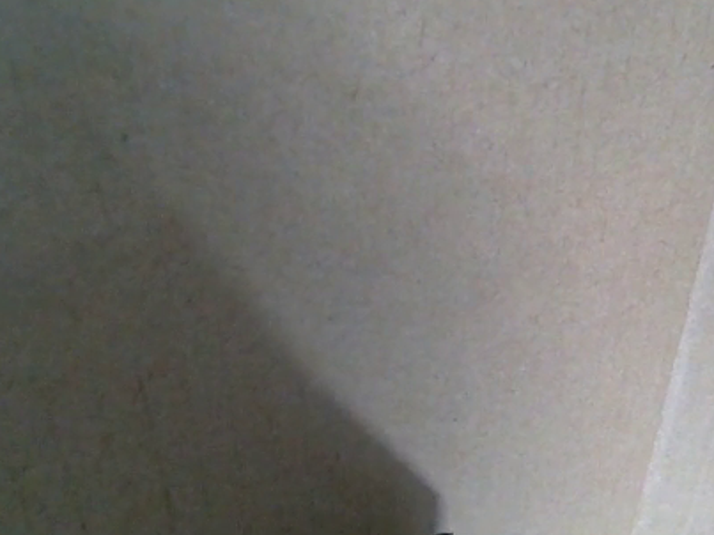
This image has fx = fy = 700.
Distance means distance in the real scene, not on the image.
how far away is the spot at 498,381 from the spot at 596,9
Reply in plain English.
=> A string stretched from the spot at 596,9 to the spot at 498,381 would measure 0.051 meters.
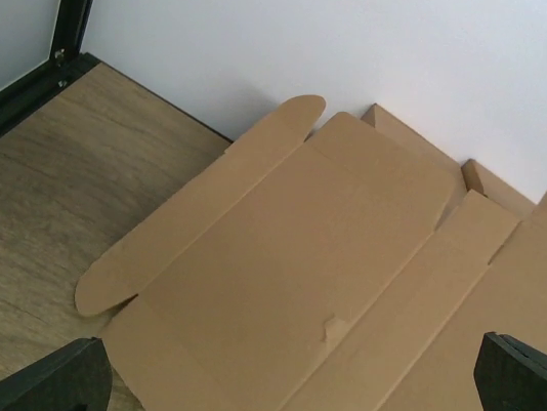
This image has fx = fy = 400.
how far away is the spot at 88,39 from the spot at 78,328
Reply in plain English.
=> A string stretched from the spot at 78,328 to the spot at 88,39 would measure 0.450 meters.
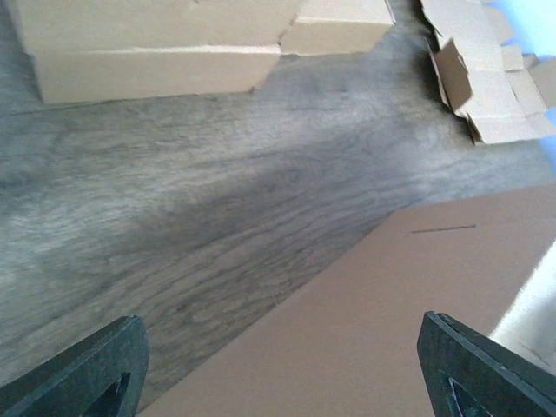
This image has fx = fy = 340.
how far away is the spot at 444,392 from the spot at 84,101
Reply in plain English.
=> A string stretched from the spot at 84,101 to the spot at 444,392 would measure 0.294 meters.
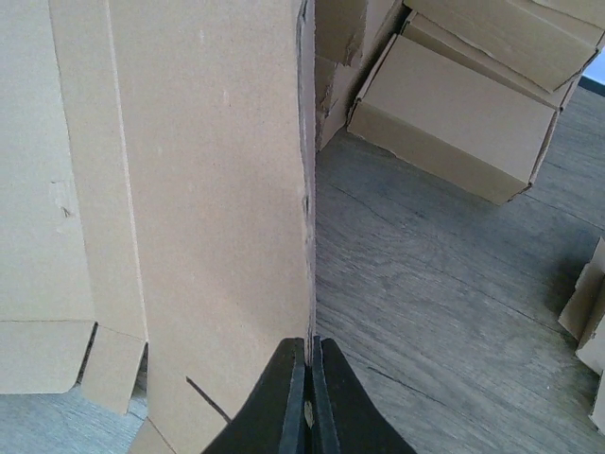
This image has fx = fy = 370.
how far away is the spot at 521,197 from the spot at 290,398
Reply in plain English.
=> A string stretched from the spot at 290,398 to the spot at 521,197 would measure 0.404 meters.
